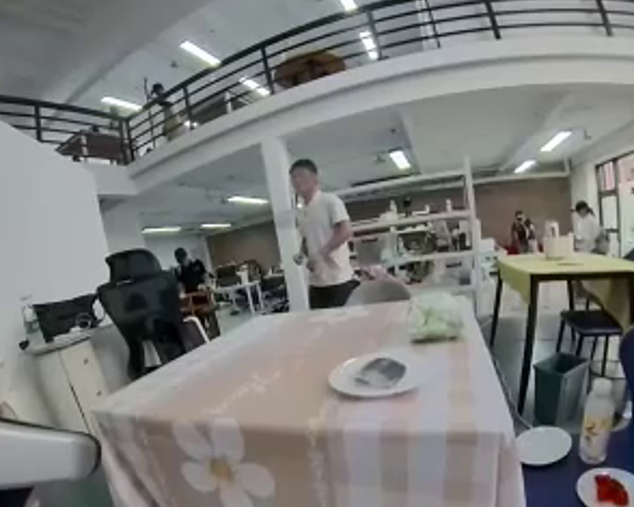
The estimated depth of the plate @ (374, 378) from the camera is 41.2 cm.
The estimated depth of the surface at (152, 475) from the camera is 44.2 cm.
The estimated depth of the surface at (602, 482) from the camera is 40.5 cm.
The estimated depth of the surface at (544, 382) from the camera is 126.4 cm.
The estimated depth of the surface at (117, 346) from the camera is 195.4 cm.
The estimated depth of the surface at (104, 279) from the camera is 238.4 cm.
